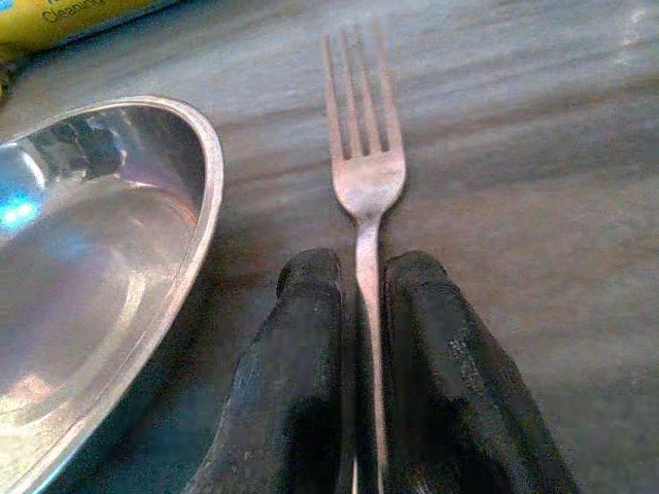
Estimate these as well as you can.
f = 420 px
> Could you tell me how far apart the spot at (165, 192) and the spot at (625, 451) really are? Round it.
15 cm
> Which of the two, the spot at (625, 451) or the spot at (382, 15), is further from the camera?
the spot at (382, 15)
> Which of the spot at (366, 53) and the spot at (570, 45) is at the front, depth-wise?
the spot at (570, 45)
